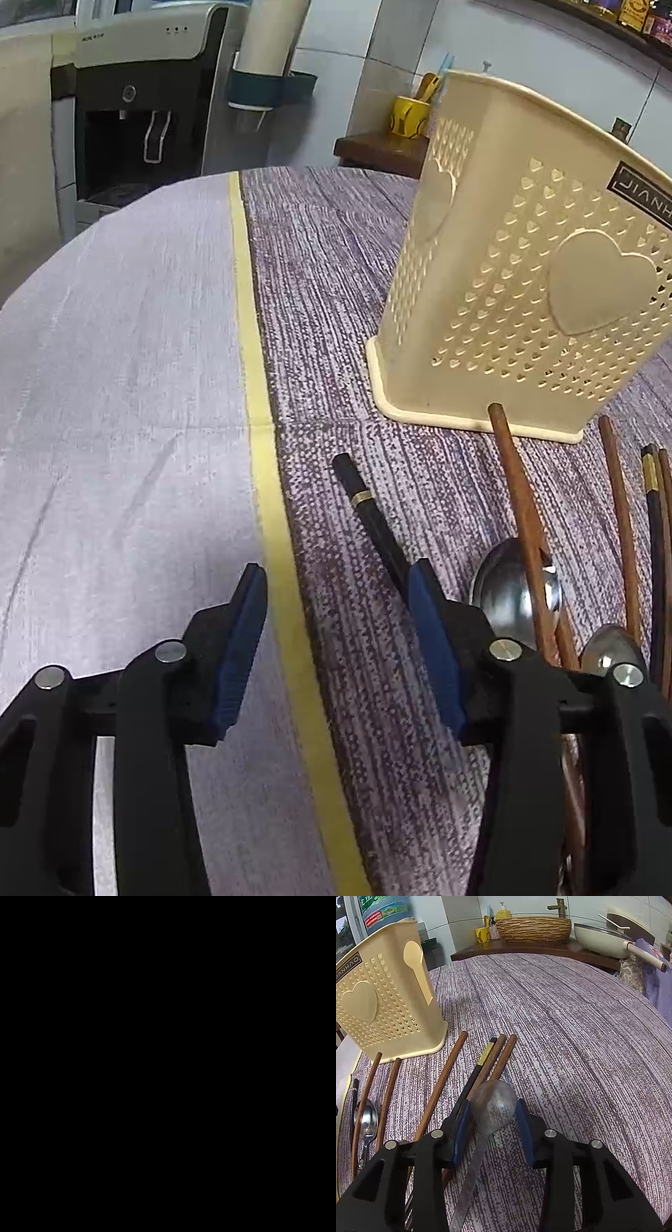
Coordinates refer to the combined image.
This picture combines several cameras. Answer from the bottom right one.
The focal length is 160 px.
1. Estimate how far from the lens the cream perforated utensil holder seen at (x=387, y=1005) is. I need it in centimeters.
11.9
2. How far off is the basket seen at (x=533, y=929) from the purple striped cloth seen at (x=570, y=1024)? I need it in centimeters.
57.5
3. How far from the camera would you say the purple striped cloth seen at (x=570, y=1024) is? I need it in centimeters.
18.7
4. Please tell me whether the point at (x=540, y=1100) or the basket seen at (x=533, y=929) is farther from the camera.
basket seen at (x=533, y=929)
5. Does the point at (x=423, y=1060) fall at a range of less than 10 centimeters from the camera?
No
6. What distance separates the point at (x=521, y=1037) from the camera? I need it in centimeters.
18.1
